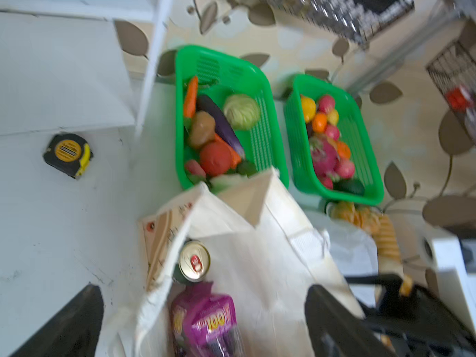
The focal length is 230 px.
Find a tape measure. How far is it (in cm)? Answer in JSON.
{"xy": [69, 155], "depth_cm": 42.8}
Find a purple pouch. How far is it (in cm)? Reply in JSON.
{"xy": [207, 334], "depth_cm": 31.6}
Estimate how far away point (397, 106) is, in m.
0.719
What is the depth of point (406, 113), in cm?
69.5
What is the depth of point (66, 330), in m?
0.071
